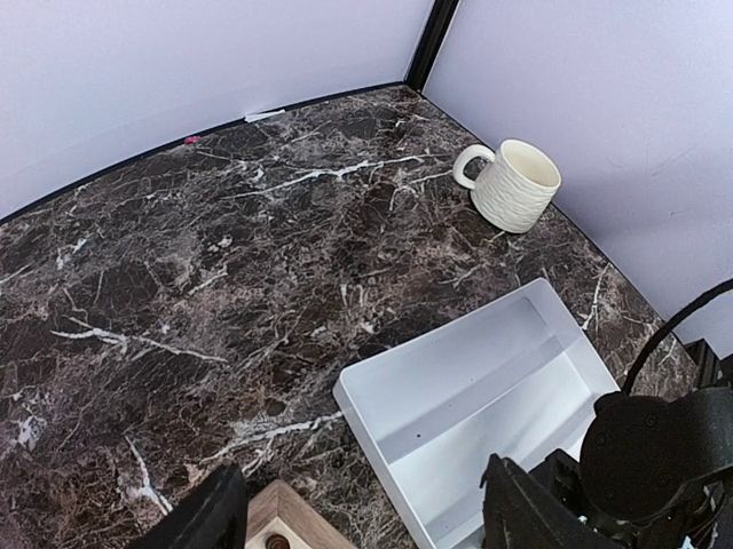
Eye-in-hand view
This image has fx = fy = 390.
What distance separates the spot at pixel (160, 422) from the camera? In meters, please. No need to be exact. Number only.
0.27
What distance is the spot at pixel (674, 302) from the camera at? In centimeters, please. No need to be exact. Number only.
51
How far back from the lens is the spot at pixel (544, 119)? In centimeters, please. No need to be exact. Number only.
57
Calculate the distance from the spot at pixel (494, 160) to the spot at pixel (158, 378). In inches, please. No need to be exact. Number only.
17
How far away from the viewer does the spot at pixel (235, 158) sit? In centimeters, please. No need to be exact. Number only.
45
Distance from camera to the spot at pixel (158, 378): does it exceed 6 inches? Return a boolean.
true
